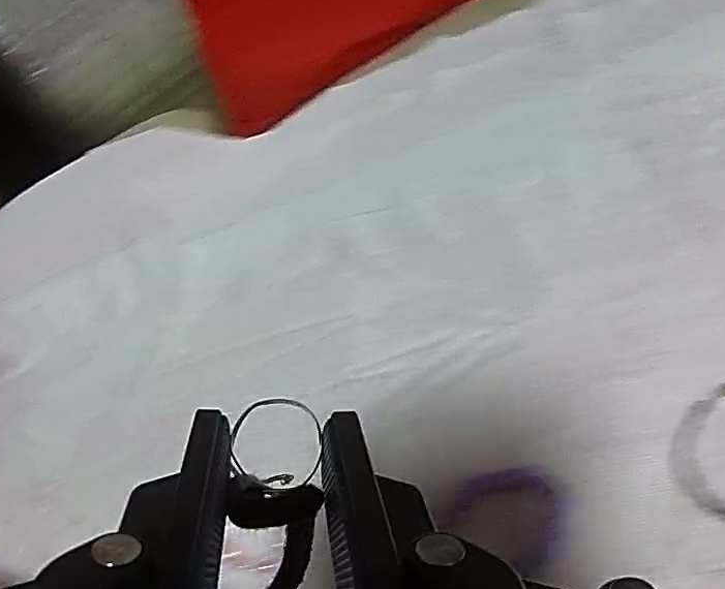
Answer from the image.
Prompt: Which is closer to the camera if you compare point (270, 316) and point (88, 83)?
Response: Point (270, 316)

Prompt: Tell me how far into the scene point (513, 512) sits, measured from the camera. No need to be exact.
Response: 9 in

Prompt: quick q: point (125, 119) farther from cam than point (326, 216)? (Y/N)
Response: Y

